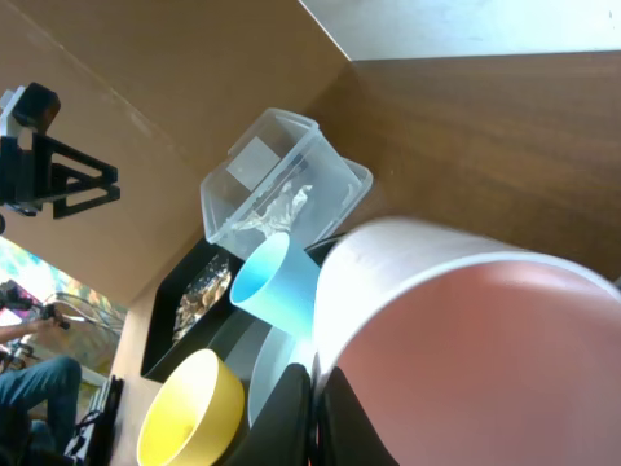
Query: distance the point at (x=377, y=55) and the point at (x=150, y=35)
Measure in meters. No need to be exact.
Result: 0.47 m
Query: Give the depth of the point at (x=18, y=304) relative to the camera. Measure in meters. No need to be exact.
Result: 2.26 m
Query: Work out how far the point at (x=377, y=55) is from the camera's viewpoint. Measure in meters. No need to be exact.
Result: 0.83 m
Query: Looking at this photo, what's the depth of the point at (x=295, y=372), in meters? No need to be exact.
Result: 0.09 m
